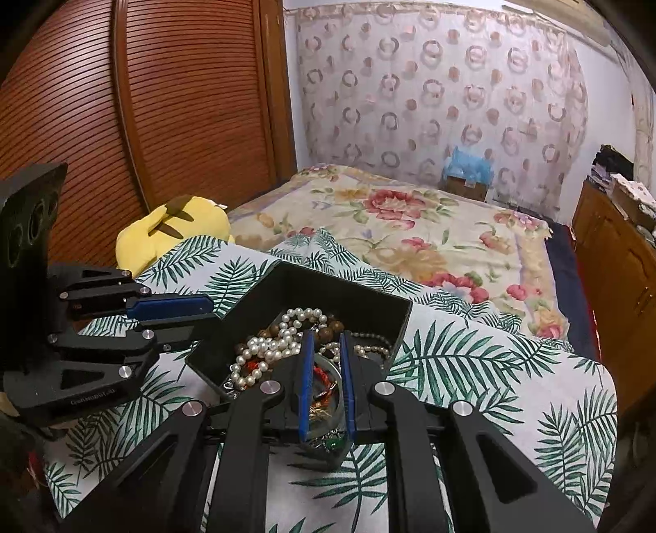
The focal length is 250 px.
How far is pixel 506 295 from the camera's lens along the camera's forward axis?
0.598 meters

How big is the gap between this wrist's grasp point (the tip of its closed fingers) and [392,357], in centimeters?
4.8

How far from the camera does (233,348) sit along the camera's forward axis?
0.201 metres

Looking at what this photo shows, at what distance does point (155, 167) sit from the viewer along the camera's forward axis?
67.4cm

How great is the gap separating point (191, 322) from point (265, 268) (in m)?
0.184

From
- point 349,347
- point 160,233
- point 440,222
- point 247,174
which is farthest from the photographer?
point 247,174

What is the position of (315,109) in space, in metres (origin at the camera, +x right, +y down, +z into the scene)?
(-0.100, -1.416, 1.804)

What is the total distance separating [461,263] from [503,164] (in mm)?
1318

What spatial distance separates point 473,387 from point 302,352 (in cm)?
16.7

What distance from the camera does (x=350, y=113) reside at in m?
1.702

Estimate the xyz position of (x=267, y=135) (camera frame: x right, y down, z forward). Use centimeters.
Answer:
(-30.5, -72.0, 112.0)

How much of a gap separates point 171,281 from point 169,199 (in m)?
0.660

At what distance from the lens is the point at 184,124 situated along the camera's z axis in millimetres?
707

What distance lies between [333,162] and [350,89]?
685 millimetres

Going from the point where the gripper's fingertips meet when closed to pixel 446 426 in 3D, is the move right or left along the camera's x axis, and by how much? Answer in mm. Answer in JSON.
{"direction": "right", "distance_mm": 37}

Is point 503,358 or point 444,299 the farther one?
point 444,299

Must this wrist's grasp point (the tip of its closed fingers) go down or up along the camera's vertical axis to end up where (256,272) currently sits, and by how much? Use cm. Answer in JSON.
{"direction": "up", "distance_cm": 4.1}

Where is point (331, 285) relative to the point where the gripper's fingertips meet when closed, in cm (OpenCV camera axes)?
(0.2, -2.9, 8.4)

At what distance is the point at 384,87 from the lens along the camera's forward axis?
1.452 metres

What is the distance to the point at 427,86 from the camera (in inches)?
51.60

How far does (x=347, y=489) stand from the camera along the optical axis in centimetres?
12.9

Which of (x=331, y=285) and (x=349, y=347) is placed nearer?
(x=349, y=347)

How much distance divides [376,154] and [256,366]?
2.019 metres

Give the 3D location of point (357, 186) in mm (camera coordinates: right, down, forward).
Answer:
(150, -444, 1183)

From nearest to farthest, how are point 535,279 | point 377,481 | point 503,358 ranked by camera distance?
point 377,481 < point 503,358 < point 535,279

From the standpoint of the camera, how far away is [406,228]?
89.5 centimetres

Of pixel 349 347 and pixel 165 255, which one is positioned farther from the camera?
pixel 165 255
